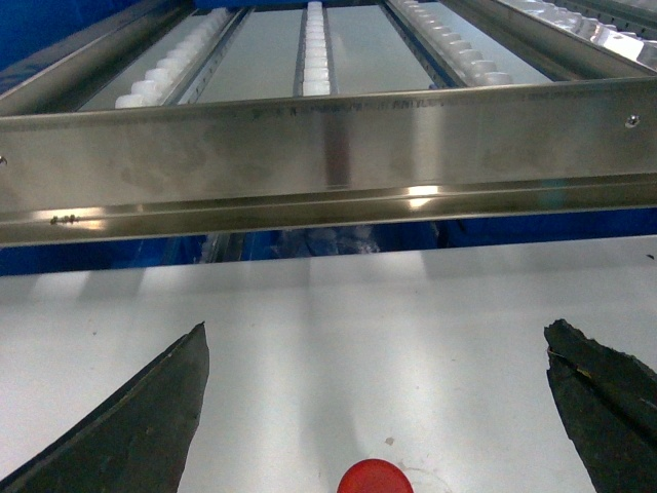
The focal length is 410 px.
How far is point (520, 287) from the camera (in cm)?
37.0
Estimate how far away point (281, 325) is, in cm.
35.0
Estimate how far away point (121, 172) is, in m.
0.27
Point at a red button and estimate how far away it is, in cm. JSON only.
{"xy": [374, 479], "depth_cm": 20.5}
